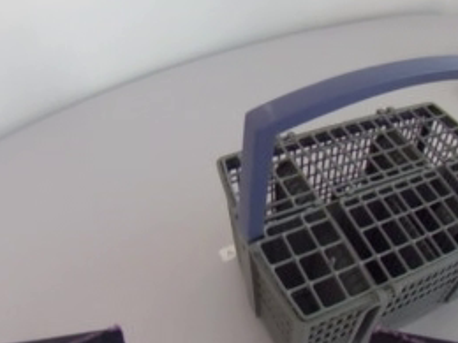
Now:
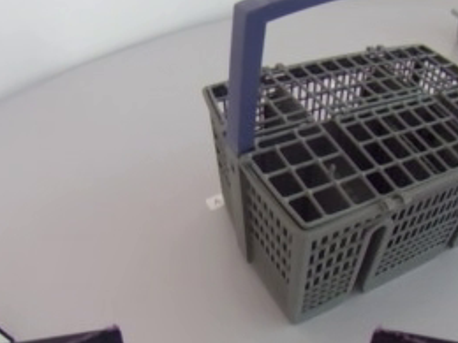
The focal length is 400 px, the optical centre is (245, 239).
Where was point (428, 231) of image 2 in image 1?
[423, 298]
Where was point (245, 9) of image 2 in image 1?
[255, 125]
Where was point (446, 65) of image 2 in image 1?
[453, 129]
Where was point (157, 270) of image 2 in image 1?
[174, 318]
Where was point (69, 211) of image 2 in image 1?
[91, 255]
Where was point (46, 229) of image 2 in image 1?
[69, 271]
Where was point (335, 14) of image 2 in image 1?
[351, 42]
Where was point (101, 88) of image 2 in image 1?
[118, 122]
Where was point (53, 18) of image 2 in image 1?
[70, 48]
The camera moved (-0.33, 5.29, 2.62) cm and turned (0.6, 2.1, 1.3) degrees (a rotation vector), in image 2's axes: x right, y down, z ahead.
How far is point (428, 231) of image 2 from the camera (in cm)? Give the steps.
In image 1: (423, 298)
Lens distortion: too large to triangulate
Depth ≈ 26.9 cm
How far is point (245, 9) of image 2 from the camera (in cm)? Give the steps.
In image 1: (255, 125)
Lens distortion: too large to triangulate
Depth ≈ 16.4 cm
